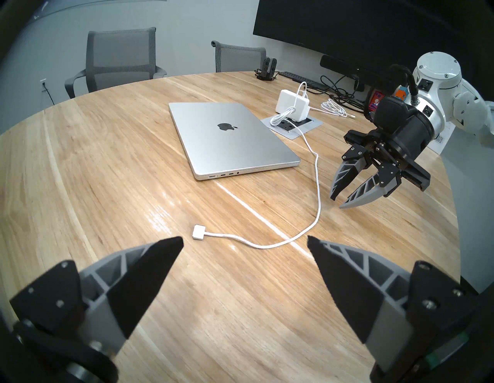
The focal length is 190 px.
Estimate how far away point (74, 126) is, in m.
0.36
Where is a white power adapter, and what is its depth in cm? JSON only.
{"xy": [287, 97], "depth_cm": 55.9}
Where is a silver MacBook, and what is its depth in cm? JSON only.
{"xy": [225, 141], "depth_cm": 38.3}
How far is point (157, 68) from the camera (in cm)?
112.1
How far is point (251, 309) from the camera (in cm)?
18.6
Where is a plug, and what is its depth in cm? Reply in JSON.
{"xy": [198, 233], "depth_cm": 23.3}
